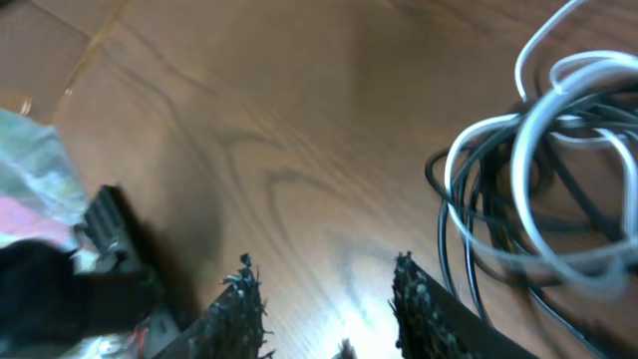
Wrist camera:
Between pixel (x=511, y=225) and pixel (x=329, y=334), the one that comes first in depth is pixel (x=511, y=225).
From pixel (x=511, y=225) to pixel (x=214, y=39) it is 44.0 cm.
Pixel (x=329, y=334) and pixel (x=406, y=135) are 18.0 cm apart.
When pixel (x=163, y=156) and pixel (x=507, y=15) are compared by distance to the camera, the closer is pixel (x=507, y=15).
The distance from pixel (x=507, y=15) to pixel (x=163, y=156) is 42.6 cm.
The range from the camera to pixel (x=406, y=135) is 28.2 cm.
